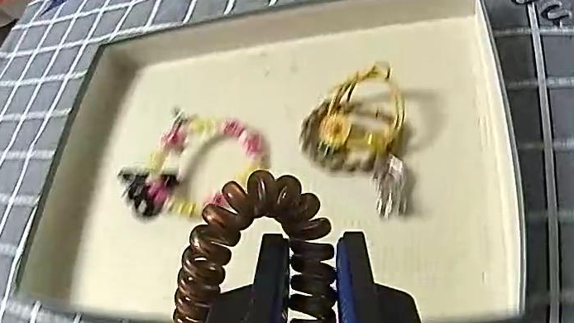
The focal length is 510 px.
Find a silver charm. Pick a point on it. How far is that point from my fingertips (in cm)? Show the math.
Where the fingertips would meet: at (312, 263), depth ≈ 12.9 cm
Silver charm: at (393, 179), depth ≈ 27.1 cm
Forward = object depth - fingertip depth = 27.1 - 12.9 = 14.2 cm
Right of the fingertips ≈ 4.5 cm
Down from the fingertips ≈ -0.6 cm
Total distance = sqrt(forward^2 + right^2 + down^2) = sqrt(14.2^2 + 4.5^2 + (-0.6)^2) = 14.9 cm
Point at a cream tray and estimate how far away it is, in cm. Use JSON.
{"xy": [264, 67], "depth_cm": 35.4}
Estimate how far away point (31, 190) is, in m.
0.365
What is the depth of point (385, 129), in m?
0.292
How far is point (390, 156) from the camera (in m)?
0.280
